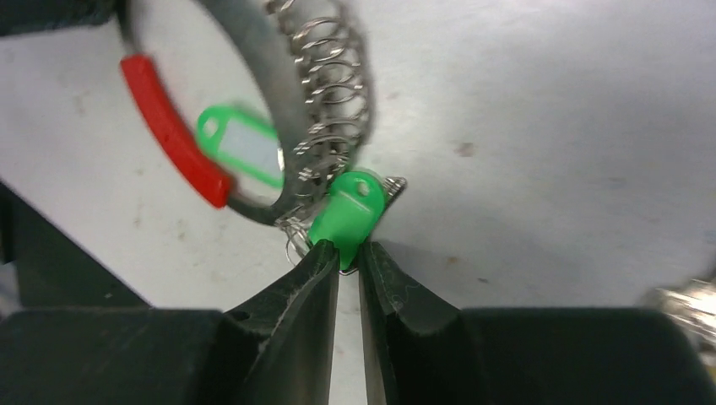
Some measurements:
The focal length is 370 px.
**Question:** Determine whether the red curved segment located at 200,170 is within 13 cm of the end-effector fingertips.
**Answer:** Yes.

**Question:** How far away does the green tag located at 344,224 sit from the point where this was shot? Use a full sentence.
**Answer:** Relative to the camera, the green tag located at 344,224 sits at a depth of 14.3 cm.

